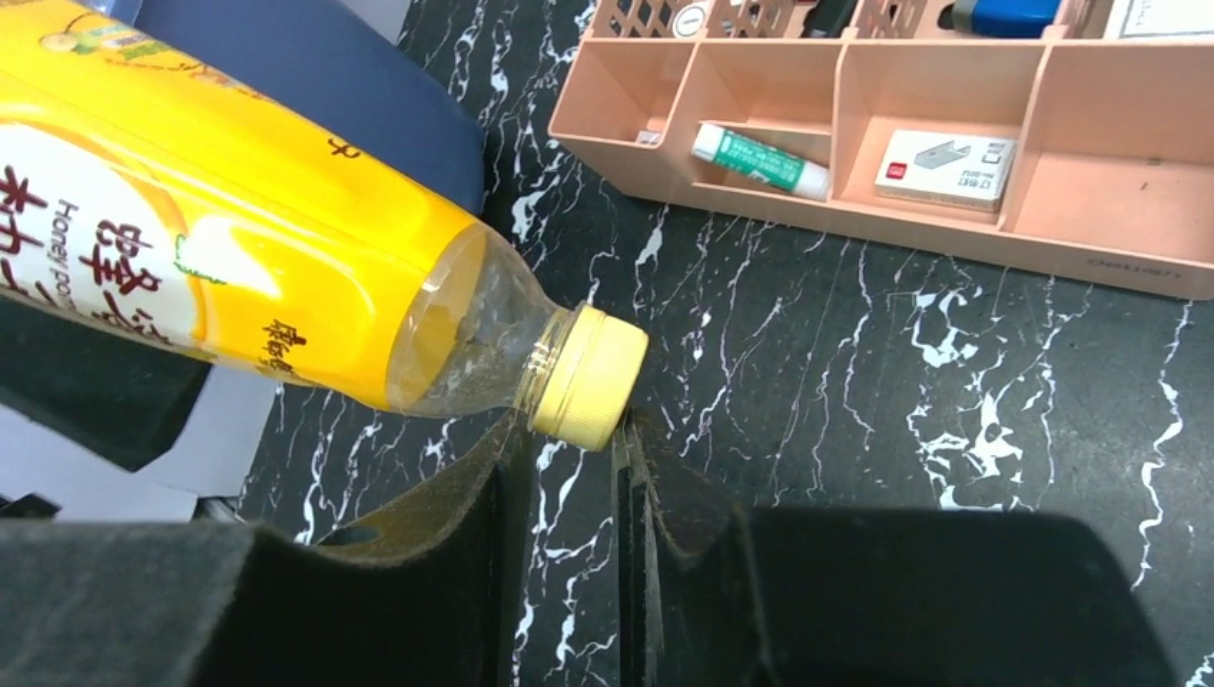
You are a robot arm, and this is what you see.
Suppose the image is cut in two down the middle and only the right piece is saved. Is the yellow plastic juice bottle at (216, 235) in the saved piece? no
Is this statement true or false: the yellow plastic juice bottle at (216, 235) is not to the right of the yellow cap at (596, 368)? true
